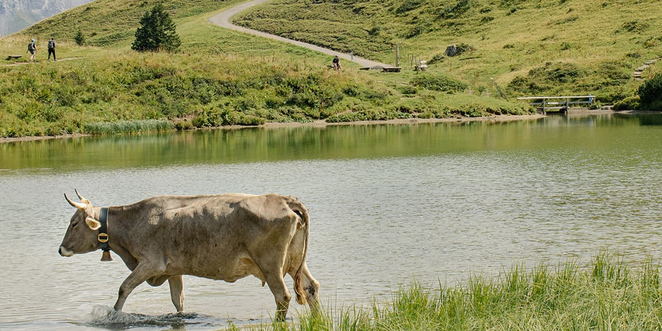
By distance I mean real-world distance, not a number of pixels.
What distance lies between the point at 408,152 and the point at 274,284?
2939 cm

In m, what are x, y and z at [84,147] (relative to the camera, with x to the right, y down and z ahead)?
(-13.21, -0.95, 47.39)

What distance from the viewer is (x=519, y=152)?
39.6m

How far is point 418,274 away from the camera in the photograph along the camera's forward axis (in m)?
15.1

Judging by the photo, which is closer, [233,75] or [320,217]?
[320,217]

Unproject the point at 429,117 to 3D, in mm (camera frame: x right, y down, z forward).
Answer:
(7685, -3765, 67395)

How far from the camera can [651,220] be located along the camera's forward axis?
65.7ft

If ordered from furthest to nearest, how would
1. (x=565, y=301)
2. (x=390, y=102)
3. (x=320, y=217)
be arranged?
(x=390, y=102), (x=320, y=217), (x=565, y=301)

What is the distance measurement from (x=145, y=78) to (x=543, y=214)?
170 feet

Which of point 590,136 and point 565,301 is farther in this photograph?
point 590,136

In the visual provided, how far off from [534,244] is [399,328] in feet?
30.2

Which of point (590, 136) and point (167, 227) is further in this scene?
point (590, 136)

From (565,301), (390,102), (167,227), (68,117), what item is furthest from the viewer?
(390,102)

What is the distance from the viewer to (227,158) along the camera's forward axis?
39.9 metres

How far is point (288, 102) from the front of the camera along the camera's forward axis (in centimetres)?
6869

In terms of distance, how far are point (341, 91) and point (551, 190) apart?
149 ft

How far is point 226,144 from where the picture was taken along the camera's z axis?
158 feet

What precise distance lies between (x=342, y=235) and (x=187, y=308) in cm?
617

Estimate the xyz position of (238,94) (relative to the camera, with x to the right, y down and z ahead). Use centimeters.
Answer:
(-721, -558, 6860)

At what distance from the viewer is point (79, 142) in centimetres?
5129

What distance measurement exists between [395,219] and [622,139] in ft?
91.2

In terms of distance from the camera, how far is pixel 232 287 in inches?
595

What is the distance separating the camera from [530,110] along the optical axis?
73242 millimetres
